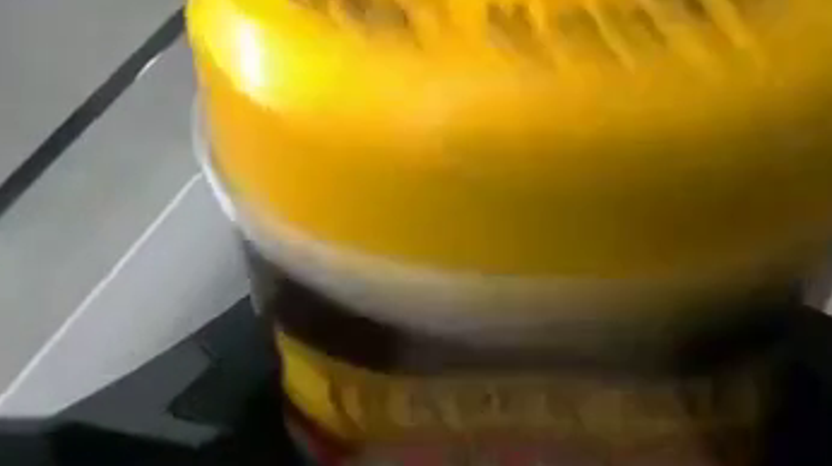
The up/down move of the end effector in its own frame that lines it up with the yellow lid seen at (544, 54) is 0.042 meters up.
